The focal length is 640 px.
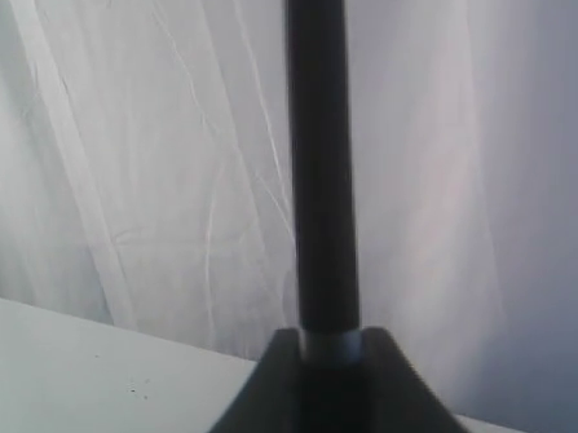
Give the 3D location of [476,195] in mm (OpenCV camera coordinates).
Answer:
(142, -16, 477)

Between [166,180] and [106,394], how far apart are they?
0.818ft

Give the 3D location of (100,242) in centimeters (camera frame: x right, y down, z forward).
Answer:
(-25.9, 3.5, 89.4)

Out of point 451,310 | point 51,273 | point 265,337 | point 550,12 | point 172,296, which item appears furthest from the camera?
point 51,273

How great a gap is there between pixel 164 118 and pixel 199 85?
0.250 feet

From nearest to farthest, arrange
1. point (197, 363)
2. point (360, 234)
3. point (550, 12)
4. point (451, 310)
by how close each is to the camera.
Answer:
point (550, 12) < point (451, 310) < point (360, 234) < point (197, 363)

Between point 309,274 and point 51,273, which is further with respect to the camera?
point 51,273

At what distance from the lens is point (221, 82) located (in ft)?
2.055

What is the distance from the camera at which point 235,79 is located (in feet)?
2.007

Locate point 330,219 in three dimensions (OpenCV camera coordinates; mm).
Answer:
(6, 0, 95)

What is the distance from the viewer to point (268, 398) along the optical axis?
0.091 metres

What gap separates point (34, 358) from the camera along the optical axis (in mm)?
716

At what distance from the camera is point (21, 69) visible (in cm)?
86.5

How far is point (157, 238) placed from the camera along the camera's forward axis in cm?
79.9

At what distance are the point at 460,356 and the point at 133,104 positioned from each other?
1.468 feet

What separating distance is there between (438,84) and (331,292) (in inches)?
15.83

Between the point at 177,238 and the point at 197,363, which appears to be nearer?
the point at 197,363

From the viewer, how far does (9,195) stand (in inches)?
40.56

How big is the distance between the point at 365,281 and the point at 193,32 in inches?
11.53

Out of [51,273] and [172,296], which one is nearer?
[172,296]

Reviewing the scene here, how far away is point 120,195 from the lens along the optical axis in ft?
2.678

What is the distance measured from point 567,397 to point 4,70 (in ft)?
2.632

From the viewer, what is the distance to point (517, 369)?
50.7 centimetres
